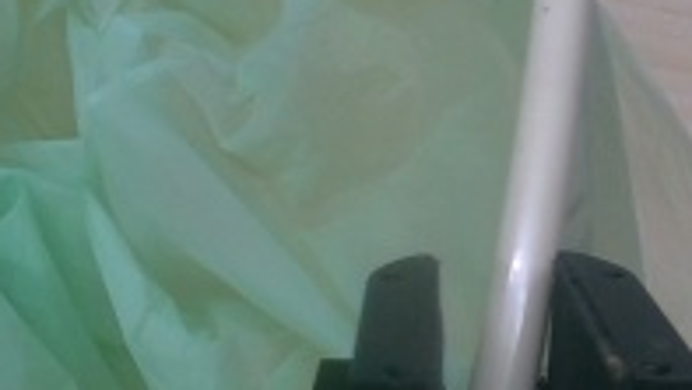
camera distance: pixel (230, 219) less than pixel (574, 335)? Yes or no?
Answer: no
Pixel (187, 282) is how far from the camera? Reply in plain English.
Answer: The photo places pixel (187, 282) at a depth of 16.2 cm.
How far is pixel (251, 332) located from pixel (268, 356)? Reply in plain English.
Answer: The straight-line distance between pixel (251, 332) and pixel (268, 356) is 0.6 cm.
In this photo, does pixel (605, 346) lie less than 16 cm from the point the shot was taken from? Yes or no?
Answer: yes
